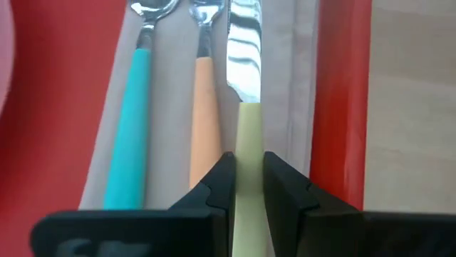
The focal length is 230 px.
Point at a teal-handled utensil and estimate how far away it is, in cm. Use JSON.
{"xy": [124, 196], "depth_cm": 12.1}
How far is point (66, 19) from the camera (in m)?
0.160
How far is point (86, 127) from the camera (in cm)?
14.2
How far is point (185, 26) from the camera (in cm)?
14.4
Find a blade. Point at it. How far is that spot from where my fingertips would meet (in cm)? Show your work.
Where the fingertips would meet: pixel (250, 167), depth: about 10.9 cm
Blade: pixel (244, 20), depth: about 13.0 cm
Forward = object depth - fingertip depth = 13.0 - 10.9 = 2.1 cm
Right of the fingertips: about -0.1 cm
Down from the fingertips: about -7.9 cm
Total distance = sqrt(forward^2 + right^2 + down^2) = sqrt(2.1^2 + (-0.1)^2 + (-7.9)^2) = 8.2 cm
